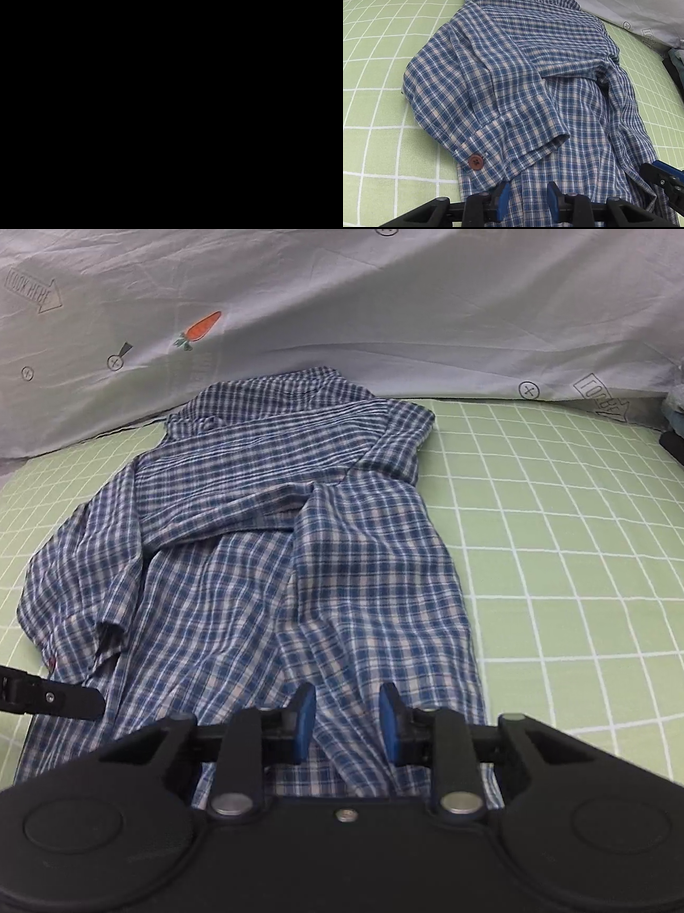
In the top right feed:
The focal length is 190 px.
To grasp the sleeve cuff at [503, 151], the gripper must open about 0.050 m.
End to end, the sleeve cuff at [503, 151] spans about 0.095 m.
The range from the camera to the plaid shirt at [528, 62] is 0.179 m.
